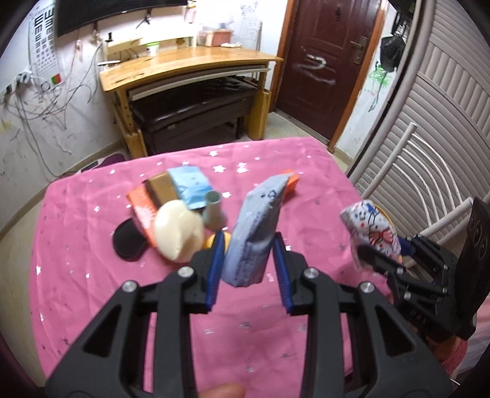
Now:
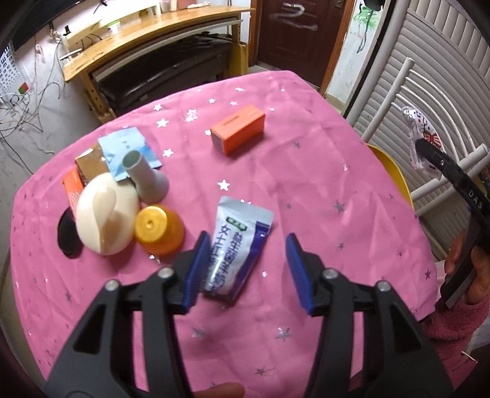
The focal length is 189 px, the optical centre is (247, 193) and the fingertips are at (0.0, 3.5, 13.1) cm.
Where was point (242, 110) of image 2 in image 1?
[283, 173]
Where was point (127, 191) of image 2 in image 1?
[198, 218]
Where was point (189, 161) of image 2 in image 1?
[242, 204]
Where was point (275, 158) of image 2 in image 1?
[302, 211]
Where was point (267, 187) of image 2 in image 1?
[297, 230]
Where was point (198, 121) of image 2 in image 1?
[248, 174]
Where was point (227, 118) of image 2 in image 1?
[273, 178]
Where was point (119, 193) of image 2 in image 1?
[195, 218]
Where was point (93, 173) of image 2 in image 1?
[167, 197]
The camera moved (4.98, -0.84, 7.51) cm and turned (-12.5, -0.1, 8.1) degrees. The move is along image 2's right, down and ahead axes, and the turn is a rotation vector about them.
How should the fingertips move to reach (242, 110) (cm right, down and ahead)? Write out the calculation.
In image 1: (283, 173)
Lens distortion: small
With the camera's turn undone = (283, 173) rotated by (12.5, 0.1, -8.1) degrees = (279, 124)
Disparity in x = 279 - 242 = 37 px
Pixels from centre = 279 - 247 = 32 px
Depth = (focal length * move right - pixels from centre * move ahead) / disparity = (189 * 4.98 - 32 * 7.51) / 37 = (941.22 - 240.32) / 37 = 700.9 / 37 = 18.9 cm
Right of the camera ≈ -0.6 cm
Down from the camera ≈ -8.9 cm
From the fingertips = (right, down, depth) - fingertips = (-0.6, -8.9, 18.9) - (0.0, 3.5, 13.1) = (-0.6, -12.4, 5.8) cm
Between the fingers? no
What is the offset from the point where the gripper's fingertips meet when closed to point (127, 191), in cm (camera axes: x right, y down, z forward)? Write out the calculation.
In image 1: (198, 218)
Lens distortion: too large to triangulate
Depth ≈ 14.3 cm
Right of the camera ≈ -10.6 cm
Down from the camera ≈ -0.2 cm
From the fingertips = (right, down, depth) - fingertips = (-10.6, -0.2, 14.3) - (0.0, 3.5, 13.1) = (-10.6, -3.7, 1.2) cm
Between the fingers? no
